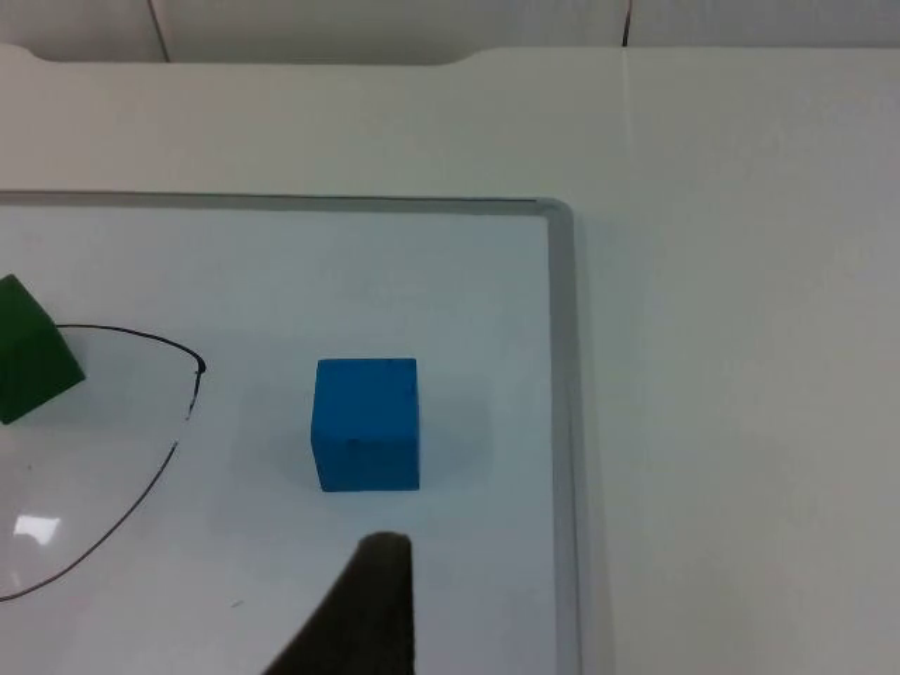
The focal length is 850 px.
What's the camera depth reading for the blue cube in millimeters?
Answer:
393 mm
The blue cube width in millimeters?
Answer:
49 mm
